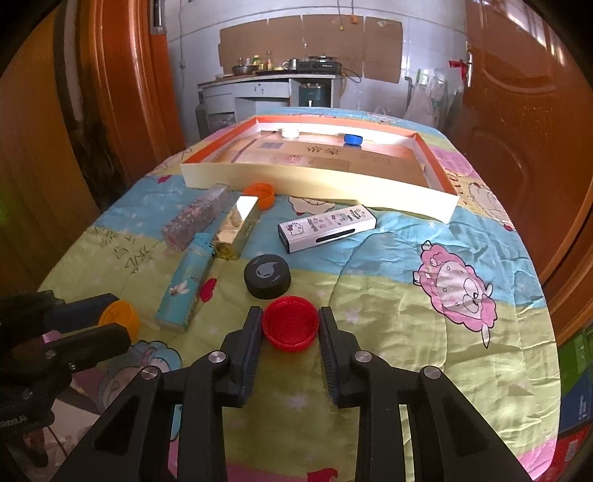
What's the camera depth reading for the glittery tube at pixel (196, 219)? It's 18.5 cm away.
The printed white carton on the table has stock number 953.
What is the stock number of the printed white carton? The printed white carton's stock number is 953.
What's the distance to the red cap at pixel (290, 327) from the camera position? Approximately 11.9 cm.
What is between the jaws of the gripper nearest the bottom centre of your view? A red bottle cap
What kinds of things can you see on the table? Bottle caps, small cartons, a shallow open box
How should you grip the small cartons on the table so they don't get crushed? Gently, by their sides
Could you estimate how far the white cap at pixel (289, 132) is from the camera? Roughly 34.3 cm.
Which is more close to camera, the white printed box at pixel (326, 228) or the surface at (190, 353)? I'd say the surface at (190, 353).
